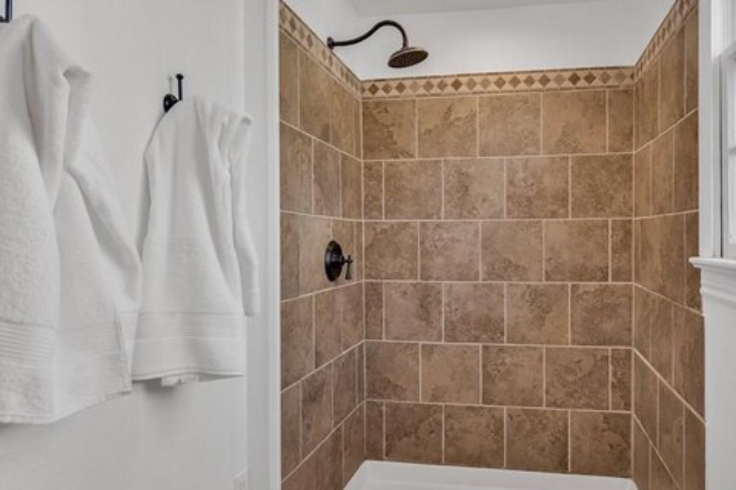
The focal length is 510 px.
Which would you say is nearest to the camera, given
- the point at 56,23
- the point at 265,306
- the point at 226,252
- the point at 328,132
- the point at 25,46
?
the point at 25,46

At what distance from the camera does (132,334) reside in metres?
1.05

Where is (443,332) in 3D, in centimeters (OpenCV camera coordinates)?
(38, 43, 249)

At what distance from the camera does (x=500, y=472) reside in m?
2.40

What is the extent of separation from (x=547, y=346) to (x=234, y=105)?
1740 mm

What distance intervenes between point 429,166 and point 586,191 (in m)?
0.75

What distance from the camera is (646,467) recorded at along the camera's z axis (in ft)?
6.64

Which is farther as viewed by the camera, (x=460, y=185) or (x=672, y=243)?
(x=460, y=185)

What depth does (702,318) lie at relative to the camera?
1408 millimetres

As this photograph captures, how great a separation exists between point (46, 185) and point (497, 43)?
7.10 ft

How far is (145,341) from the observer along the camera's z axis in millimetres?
1072

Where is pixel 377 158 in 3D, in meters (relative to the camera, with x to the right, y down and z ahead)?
(0.05, -0.43, 2.57)

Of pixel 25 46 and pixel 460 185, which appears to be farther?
pixel 460 185

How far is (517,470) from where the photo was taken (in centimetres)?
238

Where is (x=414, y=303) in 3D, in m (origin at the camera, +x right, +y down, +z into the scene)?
(0.23, 0.29, 2.53)

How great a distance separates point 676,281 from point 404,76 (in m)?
1.56

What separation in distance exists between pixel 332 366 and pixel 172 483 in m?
0.99

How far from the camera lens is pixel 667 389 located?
5.67ft

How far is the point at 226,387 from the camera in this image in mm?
1466

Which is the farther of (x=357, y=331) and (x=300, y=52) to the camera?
(x=357, y=331)

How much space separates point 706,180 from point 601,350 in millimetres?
1156

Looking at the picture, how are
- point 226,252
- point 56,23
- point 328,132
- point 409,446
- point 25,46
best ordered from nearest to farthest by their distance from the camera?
point 25,46
point 56,23
point 226,252
point 328,132
point 409,446

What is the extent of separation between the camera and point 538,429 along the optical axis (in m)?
2.38
